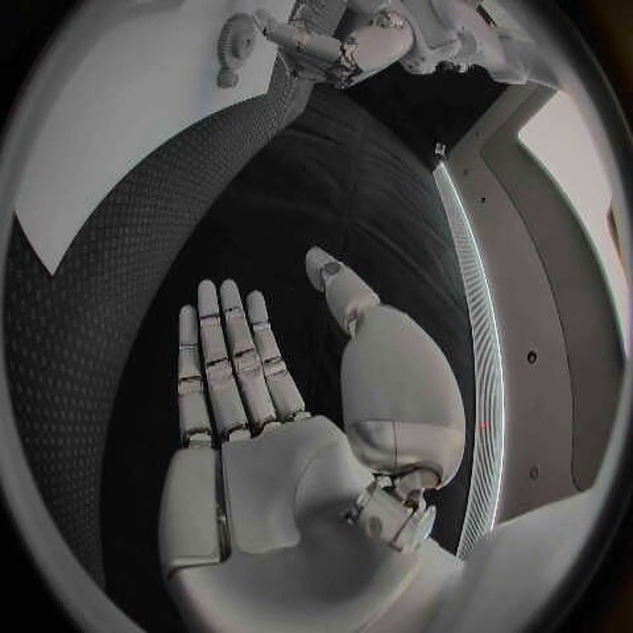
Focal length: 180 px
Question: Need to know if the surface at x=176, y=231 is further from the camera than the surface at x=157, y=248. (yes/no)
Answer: Yes

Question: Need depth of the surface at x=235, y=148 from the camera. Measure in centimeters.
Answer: 24.4 centimeters

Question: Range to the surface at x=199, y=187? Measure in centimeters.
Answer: 20.6 centimeters

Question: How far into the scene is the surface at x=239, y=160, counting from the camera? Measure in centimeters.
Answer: 28.3 centimeters

